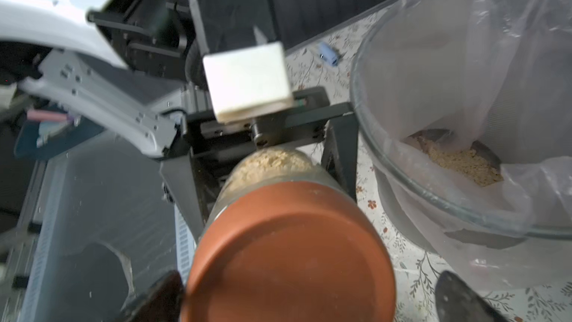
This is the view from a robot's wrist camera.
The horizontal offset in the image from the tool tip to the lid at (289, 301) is 1 cm to the left.
